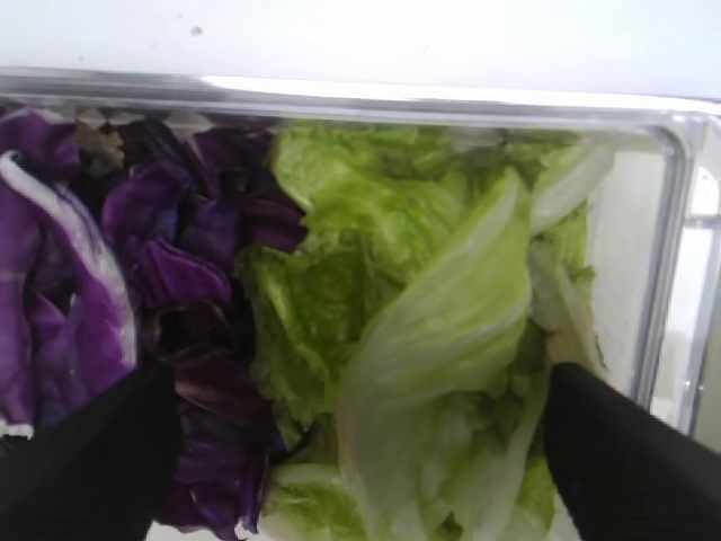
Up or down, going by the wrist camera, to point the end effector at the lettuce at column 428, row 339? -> up
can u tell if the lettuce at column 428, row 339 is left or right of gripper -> right
